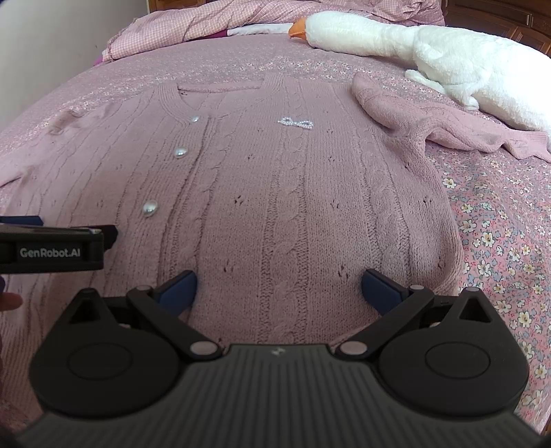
whats closer to the camera the point at <472, 100> or the point at <336, 134> -> The point at <336, 134>
Who's farther from the camera here, the point at <360, 312> or the point at <105, 115>? -> The point at <105, 115>
Camera-to-point at <93, 154> range? -> 0.226m
